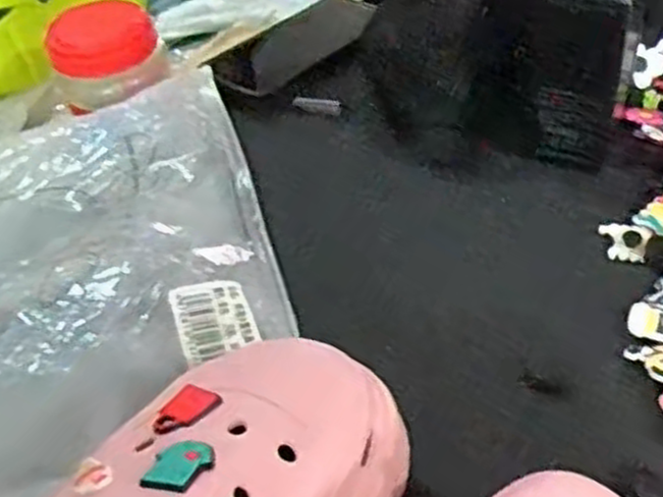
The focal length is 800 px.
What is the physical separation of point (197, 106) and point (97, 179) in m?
0.086

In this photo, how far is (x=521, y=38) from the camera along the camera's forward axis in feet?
1.792

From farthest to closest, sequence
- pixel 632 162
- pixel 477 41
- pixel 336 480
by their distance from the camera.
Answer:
pixel 477 41, pixel 632 162, pixel 336 480

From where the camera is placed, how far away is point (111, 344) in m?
0.414

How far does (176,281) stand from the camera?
435 millimetres

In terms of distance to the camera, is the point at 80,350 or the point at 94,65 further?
the point at 94,65

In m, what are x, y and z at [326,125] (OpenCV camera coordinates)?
(-0.003, -0.087, 0.566)

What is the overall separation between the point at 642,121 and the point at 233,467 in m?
0.379

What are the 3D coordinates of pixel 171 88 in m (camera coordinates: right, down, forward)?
(-0.112, -0.114, 0.577)

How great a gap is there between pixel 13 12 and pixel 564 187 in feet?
1.711

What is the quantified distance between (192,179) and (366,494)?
25.7cm

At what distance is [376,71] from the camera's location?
58.7cm

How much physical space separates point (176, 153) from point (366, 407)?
26.4 centimetres

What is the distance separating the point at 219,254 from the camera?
1.504 ft

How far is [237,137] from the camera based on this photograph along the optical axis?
1.787 ft

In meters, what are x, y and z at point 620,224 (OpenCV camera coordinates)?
(0.177, -0.015, 0.480)

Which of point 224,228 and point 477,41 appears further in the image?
point 477,41

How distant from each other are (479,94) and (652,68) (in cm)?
13.9

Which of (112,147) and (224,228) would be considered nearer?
(224,228)

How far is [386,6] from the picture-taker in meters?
0.600

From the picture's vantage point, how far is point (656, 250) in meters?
0.459

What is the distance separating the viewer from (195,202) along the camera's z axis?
19.72 inches

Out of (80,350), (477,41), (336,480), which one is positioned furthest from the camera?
(477,41)
